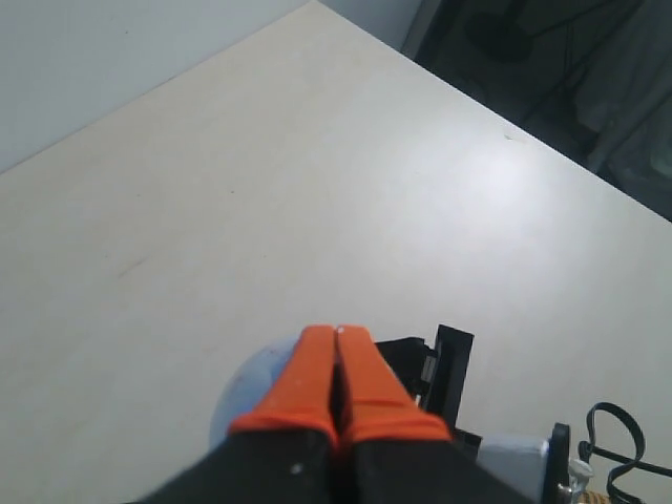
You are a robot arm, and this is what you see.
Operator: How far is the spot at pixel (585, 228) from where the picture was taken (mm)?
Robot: 590 millimetres
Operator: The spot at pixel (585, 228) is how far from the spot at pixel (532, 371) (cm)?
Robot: 21.2 centimetres
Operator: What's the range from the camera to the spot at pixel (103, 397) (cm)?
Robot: 35.5 centimetres
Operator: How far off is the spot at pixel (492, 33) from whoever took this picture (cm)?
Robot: 215.5 centimetres
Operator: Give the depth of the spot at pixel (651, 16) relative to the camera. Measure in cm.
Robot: 164.5 centimetres
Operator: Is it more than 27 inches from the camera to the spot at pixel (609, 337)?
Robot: no
